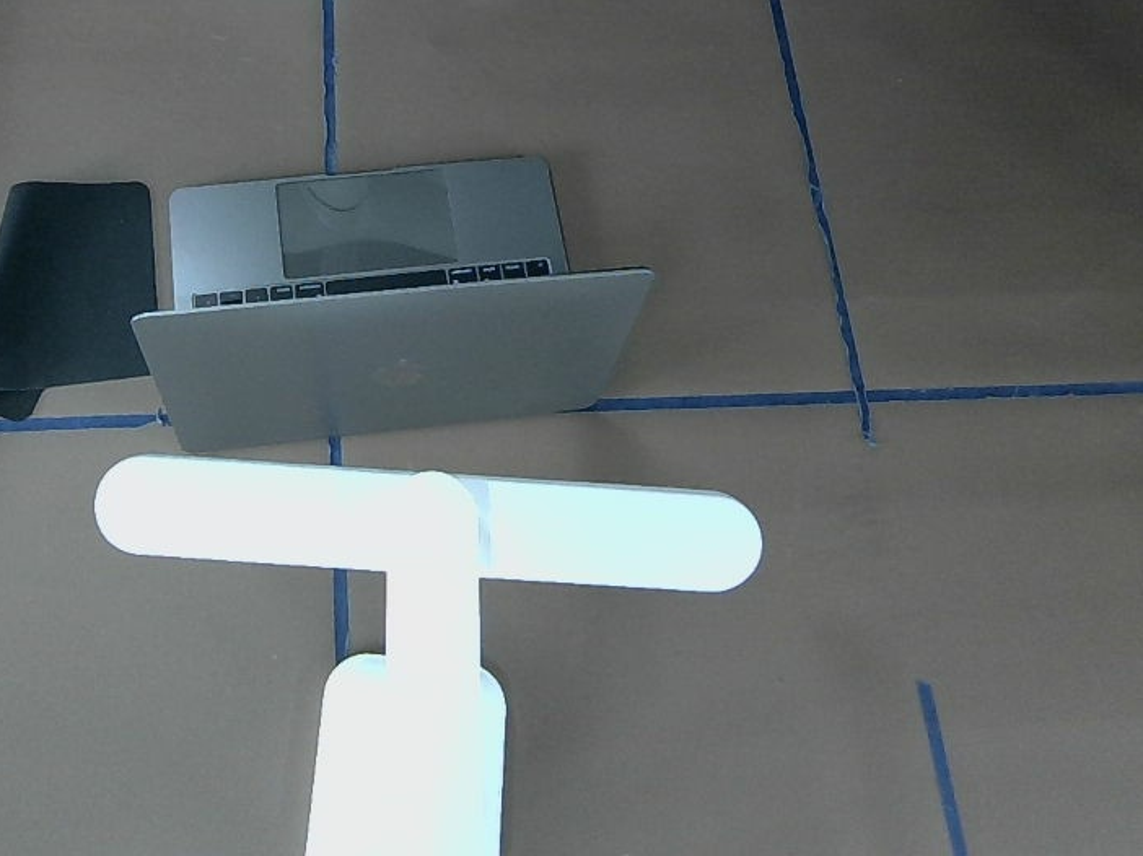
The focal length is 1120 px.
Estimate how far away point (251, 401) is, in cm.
74.0
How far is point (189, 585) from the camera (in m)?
0.781
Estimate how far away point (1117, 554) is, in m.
0.815
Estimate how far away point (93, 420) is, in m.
0.825
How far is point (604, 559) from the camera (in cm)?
46.2
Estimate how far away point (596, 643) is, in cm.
77.8
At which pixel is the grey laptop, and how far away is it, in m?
(378, 306), 0.653 m
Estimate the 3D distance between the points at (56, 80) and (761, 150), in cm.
59.6
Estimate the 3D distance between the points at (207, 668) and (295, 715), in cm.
6.7
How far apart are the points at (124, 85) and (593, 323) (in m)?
0.471
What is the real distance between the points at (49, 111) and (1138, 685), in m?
0.920
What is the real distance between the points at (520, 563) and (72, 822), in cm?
43.5
